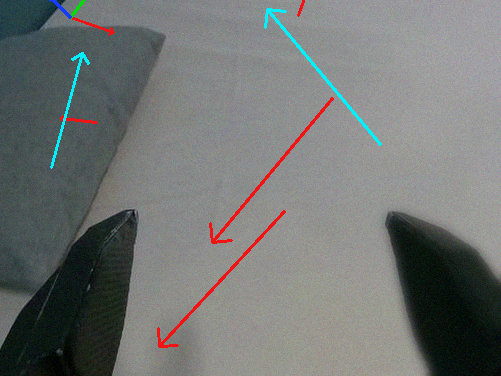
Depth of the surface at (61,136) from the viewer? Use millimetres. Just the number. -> 421
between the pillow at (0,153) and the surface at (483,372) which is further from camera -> pillow at (0,153)
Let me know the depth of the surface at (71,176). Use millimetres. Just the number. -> 409
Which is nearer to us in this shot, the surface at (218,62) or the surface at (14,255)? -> surface at (14,255)
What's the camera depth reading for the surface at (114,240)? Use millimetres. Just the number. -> 93
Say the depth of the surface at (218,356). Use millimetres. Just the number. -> 374
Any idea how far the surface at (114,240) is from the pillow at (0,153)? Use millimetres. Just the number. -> 363
